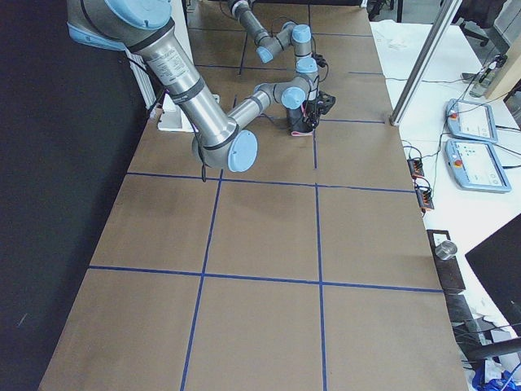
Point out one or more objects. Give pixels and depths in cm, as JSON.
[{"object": "metal cup", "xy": [444, 251], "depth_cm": 108.2}, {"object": "aluminium frame post", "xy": [447, 15], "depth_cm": 101.6}, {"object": "black tray", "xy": [448, 270], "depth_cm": 107.1}, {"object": "black monitor", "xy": [496, 261], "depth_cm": 88.0}]
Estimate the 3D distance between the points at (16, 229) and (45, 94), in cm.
38.9
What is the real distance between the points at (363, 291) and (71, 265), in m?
1.039
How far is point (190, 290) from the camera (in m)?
0.998
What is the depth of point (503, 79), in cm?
160.6
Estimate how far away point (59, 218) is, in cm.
99.9
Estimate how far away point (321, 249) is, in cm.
108.1
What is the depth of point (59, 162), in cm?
96.2
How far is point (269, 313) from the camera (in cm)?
95.4
